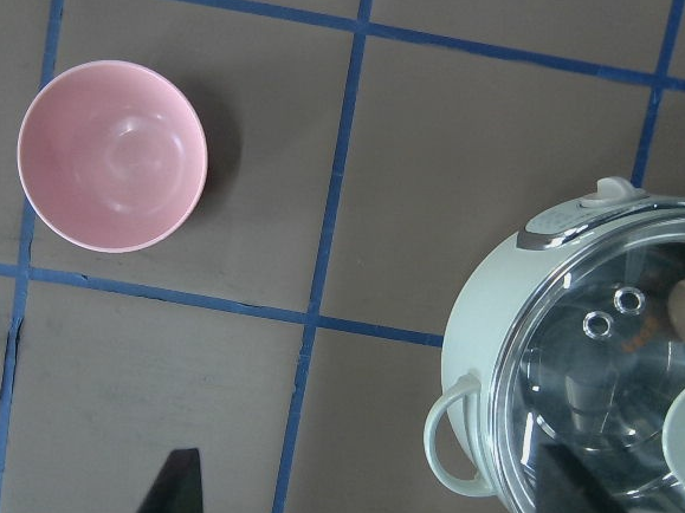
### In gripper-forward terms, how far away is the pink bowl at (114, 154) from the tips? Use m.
0.285 m

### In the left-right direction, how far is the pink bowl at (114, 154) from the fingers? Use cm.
Left: 17.6 cm

